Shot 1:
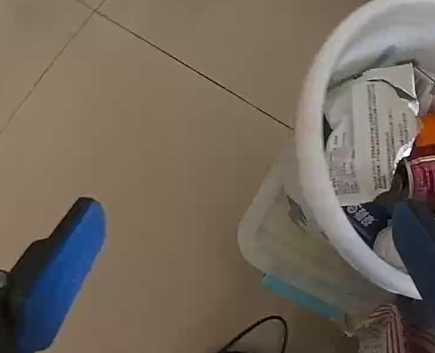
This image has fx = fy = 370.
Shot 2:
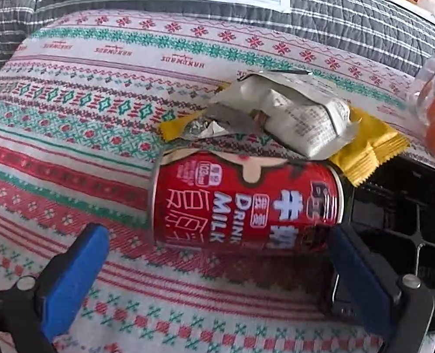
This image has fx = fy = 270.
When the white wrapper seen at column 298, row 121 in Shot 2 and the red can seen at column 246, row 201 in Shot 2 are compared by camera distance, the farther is the white wrapper.
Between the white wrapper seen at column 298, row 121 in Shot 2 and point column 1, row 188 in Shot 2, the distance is 8 inches.
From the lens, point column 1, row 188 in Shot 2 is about 5 inches away.
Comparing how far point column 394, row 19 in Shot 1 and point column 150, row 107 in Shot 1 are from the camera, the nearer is point column 394, row 19 in Shot 1.
